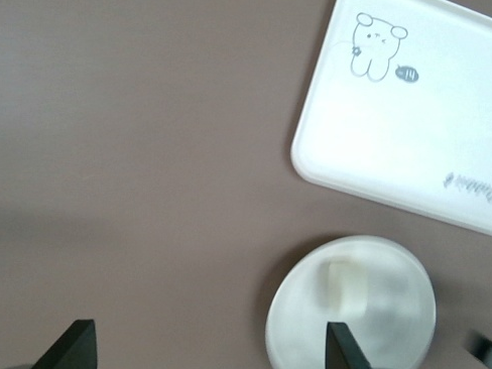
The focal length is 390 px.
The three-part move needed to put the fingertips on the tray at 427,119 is 22.4 cm to the right, 12.4 cm up and 28.0 cm forward.
